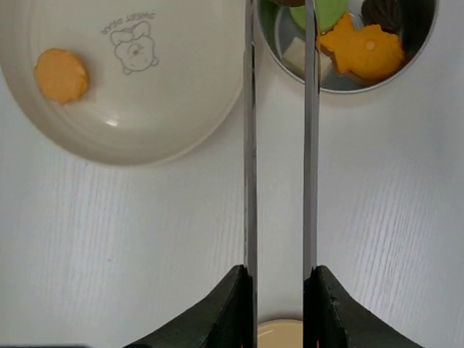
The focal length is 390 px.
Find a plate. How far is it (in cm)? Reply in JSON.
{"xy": [169, 104], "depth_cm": 31.5}
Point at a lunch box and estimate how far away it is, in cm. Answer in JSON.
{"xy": [423, 24], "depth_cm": 25.9}
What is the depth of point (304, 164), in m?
0.32
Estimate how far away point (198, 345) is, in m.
0.07
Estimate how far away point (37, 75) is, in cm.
30.2
